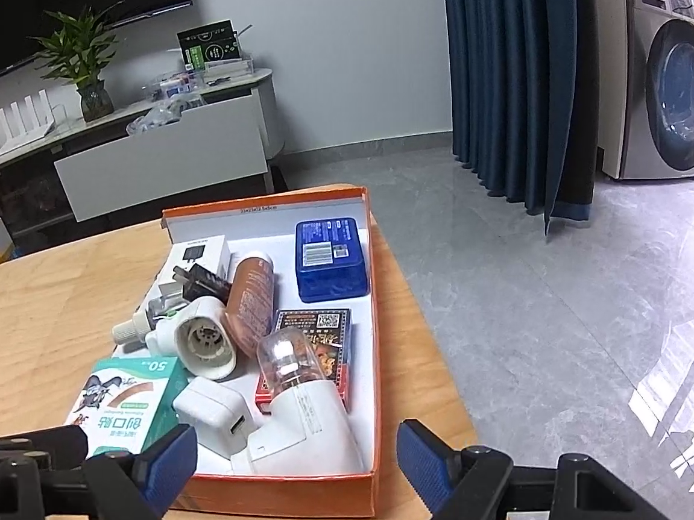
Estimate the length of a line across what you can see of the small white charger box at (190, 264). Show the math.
Actual size ≈ 7.3 cm
Opposite edges: (158, 274), (230, 252)
Size in the image = √((230 − 158)² + (274 − 252)²) = 75 px
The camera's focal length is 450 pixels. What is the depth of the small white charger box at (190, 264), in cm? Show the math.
Distance from the camera = focal length × actual size / size in the image = 450 × 7.3 / 75 = 43.8 cm
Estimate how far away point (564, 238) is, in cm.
107.9
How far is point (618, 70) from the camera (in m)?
1.058
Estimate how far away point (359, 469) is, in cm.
21.3
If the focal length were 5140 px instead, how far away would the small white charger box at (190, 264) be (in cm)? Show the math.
Distance from the camera = focal length × actual size / size in the image = 5140 × 7.3 / 75 = 500.3 cm
